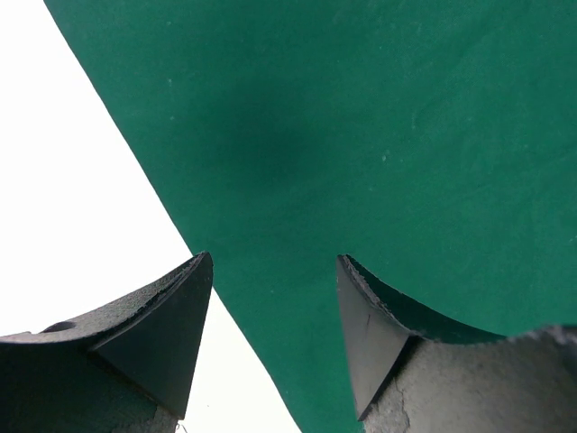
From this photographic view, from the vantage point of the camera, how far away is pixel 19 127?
0.19 metres

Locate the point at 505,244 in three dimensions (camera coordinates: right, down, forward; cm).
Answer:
(15.0, 1.7, 24.1)

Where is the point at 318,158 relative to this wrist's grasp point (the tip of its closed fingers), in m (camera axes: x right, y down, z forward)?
(0.024, -0.053, 0.057)

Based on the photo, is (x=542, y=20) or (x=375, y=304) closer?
(x=375, y=304)

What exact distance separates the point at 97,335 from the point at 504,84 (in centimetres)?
22.8

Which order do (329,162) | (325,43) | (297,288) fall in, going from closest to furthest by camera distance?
(325,43) < (329,162) < (297,288)

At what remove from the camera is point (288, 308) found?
0.25 meters

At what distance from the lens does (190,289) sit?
11.7 cm

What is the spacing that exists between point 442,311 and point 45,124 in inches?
11.08

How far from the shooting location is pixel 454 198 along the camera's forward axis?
8.81 inches

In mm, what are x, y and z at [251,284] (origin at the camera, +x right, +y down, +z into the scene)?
(-24, 43, 238)

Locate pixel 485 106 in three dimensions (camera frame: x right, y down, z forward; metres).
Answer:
(0.114, -0.065, 0.201)

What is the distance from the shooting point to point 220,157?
20.2 centimetres

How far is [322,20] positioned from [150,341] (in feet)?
0.55

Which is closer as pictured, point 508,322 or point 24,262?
point 24,262

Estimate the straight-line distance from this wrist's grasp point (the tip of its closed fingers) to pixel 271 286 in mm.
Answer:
95

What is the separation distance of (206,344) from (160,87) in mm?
177

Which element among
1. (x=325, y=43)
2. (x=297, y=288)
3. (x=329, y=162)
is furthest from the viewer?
(x=297, y=288)

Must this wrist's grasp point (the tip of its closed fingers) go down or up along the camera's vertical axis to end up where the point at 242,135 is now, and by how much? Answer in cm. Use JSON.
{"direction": "up", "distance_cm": 6.4}

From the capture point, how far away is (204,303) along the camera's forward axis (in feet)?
0.45

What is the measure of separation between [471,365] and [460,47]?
0.633 feet

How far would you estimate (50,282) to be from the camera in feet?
0.74

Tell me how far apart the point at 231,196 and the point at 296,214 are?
41mm

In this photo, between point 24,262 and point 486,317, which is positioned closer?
point 24,262

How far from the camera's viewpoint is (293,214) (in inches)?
8.63

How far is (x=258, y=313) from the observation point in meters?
0.25

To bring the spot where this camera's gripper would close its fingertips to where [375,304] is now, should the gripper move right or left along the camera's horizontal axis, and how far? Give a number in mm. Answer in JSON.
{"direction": "right", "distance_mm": 28}
